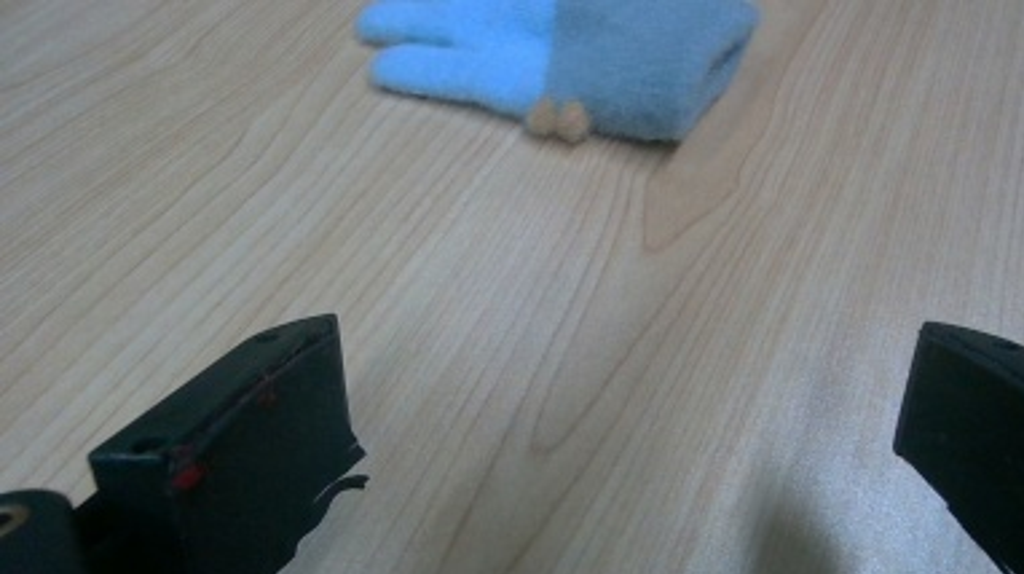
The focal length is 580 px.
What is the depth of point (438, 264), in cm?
14.8
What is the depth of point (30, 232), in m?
0.16
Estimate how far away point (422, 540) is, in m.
0.11
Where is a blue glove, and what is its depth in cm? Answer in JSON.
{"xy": [617, 68], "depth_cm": 16.0}
